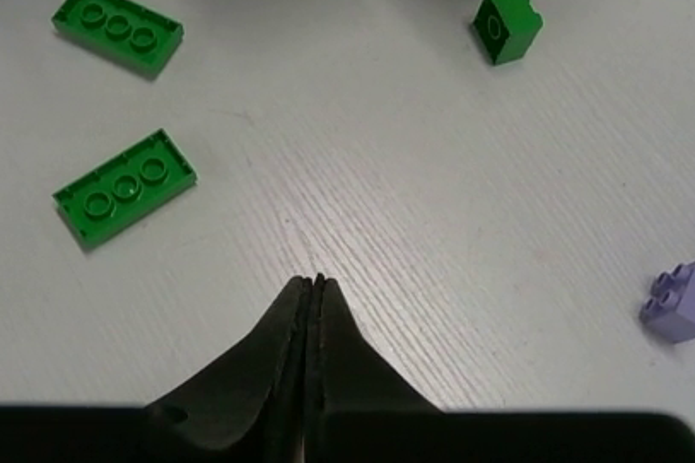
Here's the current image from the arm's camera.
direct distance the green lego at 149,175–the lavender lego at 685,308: 27.1 cm.
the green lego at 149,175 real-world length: 6.5 cm.
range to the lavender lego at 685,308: 31.5 cm.
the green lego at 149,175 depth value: 34.2 cm.
